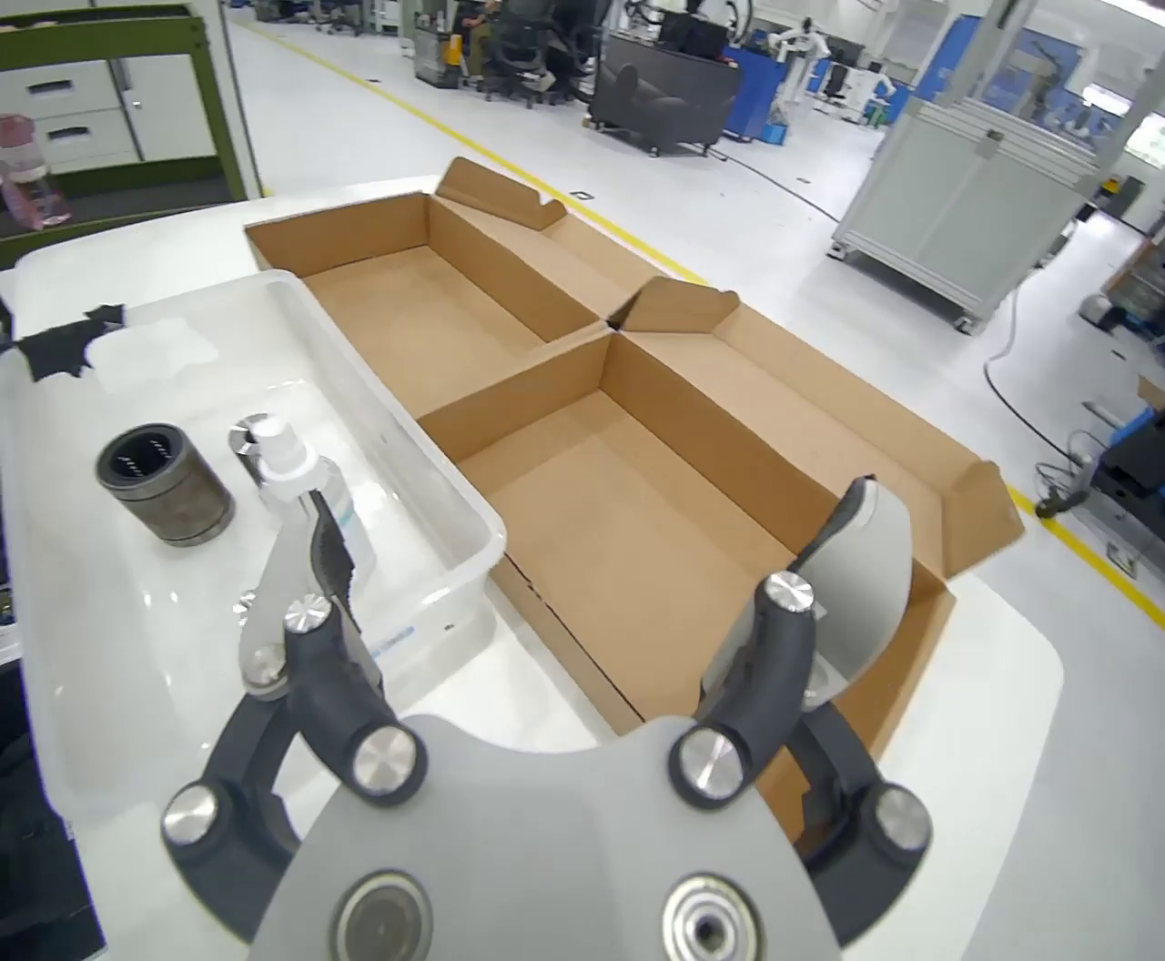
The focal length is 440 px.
> Please tell me how long the black cylindrical bearing is. Use millimetres. Answer in a sentence.
I make the black cylindrical bearing about 84 millimetres.
> How far off is the black cylindrical bearing from whoever took this picture in millimetres? Tell me briefly.
Approximately 246 millimetres.
> Before I do anything, I need to know how wide the black cylindrical bearing is. Use millimetres. Answer in a sentence.
That'd be about 52 millimetres.
